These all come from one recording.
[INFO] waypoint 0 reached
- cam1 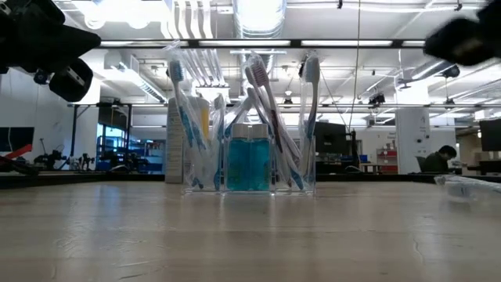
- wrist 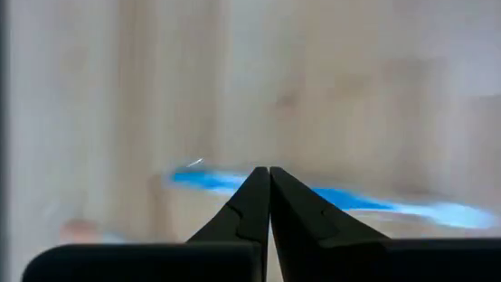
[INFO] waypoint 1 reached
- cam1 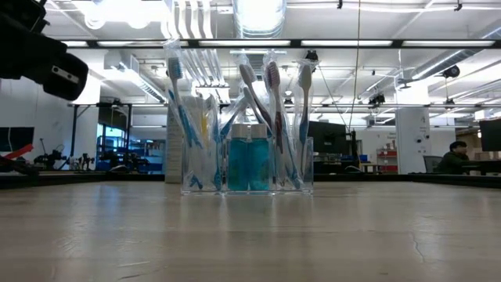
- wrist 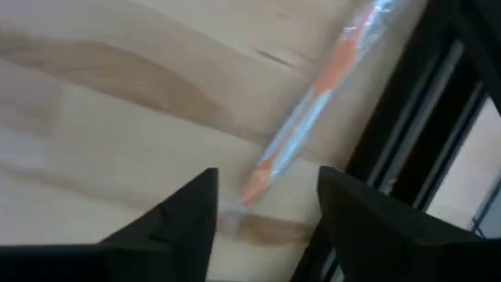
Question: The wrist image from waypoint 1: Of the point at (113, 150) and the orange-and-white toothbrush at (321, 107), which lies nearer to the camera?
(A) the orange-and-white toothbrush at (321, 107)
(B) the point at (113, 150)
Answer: B

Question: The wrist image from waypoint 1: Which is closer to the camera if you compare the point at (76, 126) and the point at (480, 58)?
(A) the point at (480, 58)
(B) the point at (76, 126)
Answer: B

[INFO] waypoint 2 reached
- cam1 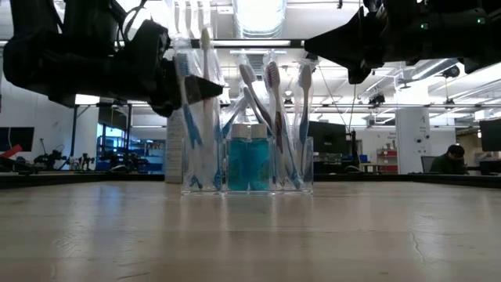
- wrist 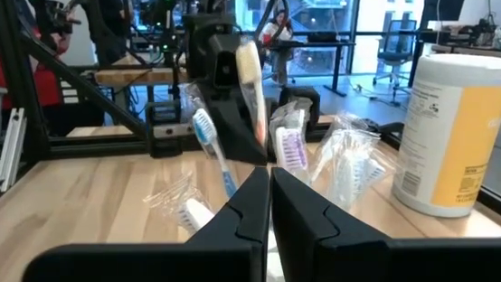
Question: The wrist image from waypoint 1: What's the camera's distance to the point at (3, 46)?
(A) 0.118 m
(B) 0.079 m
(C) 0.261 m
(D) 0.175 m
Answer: A

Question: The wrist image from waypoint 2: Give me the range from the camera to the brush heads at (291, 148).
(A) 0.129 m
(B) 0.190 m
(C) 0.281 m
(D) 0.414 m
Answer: B

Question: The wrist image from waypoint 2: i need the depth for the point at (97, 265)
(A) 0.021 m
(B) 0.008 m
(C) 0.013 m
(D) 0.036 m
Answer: D

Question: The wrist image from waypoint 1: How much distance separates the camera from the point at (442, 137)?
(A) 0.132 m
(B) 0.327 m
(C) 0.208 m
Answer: C

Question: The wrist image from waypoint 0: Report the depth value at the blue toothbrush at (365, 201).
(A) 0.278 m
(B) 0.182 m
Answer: B

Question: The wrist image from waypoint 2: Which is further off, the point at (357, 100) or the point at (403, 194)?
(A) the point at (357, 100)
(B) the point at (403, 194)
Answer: A

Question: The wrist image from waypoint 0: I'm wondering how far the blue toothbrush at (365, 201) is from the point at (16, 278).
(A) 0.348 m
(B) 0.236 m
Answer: B

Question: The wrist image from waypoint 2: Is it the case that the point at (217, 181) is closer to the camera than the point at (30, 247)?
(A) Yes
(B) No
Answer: B

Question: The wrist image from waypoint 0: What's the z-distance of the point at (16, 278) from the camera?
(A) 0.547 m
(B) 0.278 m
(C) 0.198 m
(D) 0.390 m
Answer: C

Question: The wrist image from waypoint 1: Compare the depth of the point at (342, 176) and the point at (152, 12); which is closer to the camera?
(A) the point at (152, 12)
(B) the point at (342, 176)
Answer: B

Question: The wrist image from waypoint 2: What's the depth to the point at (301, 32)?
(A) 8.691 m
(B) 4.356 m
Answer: B

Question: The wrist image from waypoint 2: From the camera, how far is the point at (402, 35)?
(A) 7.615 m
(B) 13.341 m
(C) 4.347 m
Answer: C

